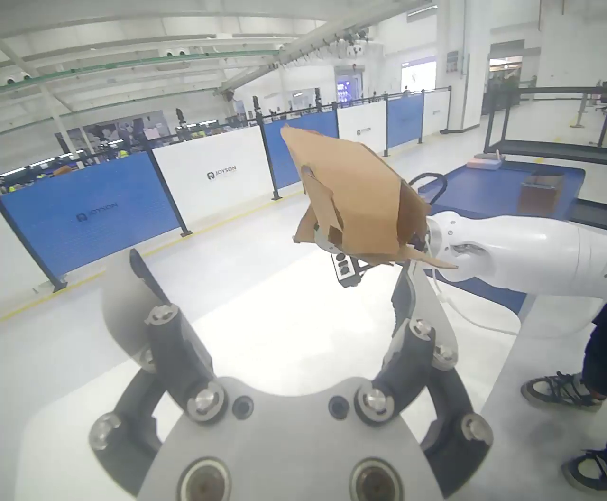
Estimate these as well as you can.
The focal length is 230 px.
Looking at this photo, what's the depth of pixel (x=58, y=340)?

It's about 171.9 centimeters away.

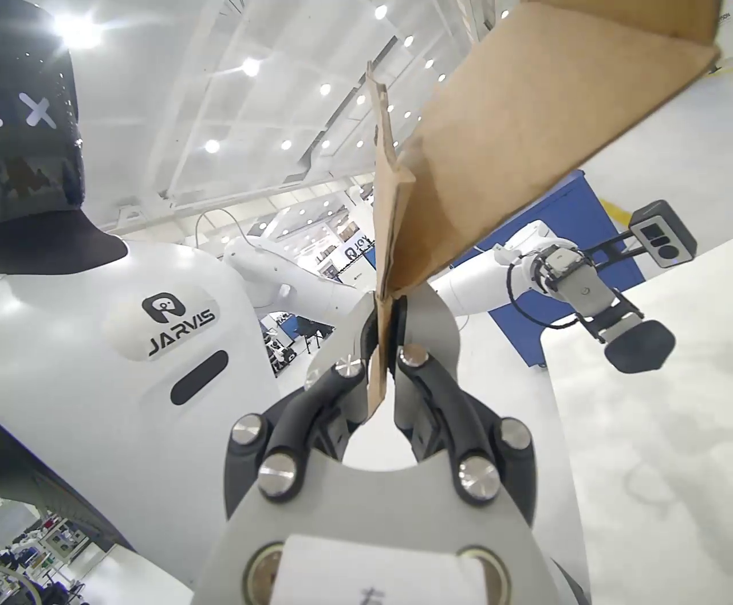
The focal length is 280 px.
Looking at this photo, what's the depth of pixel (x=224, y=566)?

It's about 4.4 centimeters away.

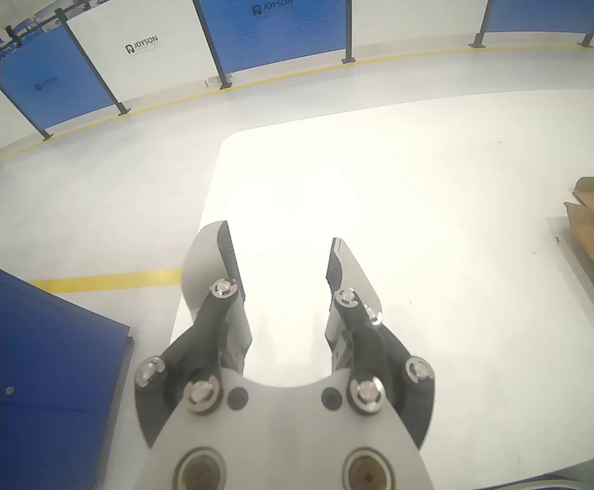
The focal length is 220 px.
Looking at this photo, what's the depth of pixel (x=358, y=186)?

It's about 35.3 centimeters away.

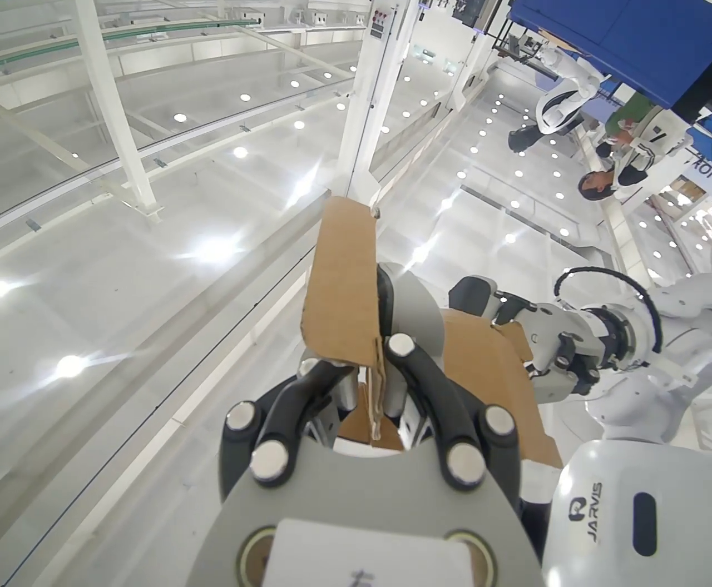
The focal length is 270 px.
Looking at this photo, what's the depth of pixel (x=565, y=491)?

It's about 37.1 centimeters away.

